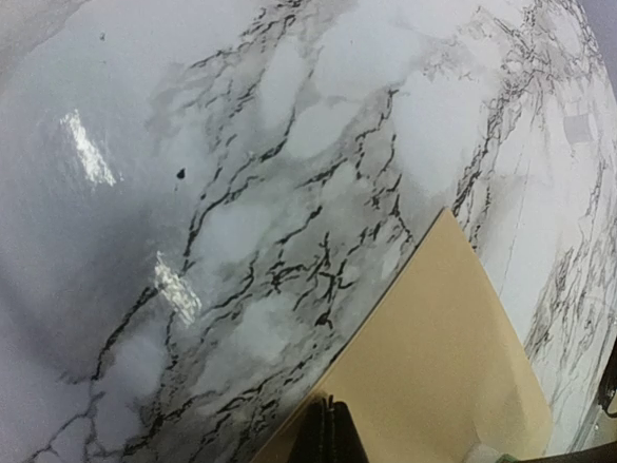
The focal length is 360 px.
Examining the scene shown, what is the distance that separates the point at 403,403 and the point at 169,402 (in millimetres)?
79

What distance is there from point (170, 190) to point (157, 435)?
0.061m

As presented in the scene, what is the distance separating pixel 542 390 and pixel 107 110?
0.856 ft

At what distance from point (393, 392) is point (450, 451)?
0.193 ft

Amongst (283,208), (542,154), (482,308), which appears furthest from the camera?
(542,154)

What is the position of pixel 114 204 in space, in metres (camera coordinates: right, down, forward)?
(-0.044, -0.006, 0.072)

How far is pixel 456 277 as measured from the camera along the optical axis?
0.126 m

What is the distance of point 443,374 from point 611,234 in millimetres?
285

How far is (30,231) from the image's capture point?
62 mm

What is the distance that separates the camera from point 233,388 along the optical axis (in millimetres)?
85

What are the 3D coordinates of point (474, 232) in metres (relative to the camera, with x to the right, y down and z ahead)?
(0.067, 0.000, 0.133)

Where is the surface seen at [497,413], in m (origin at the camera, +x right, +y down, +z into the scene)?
(0.096, 0.094, 0.148)

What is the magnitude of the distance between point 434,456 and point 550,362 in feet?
0.389

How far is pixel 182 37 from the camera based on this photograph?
0.257 ft

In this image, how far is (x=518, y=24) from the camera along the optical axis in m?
0.168

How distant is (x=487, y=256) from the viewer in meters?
0.139

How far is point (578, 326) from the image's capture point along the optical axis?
0.686 ft

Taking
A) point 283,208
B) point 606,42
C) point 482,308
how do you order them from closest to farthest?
point 283,208 < point 482,308 < point 606,42

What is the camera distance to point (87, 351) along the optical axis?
68mm

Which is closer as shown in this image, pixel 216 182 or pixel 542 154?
pixel 216 182

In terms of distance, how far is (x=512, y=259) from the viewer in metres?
0.150

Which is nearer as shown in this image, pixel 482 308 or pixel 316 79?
pixel 316 79
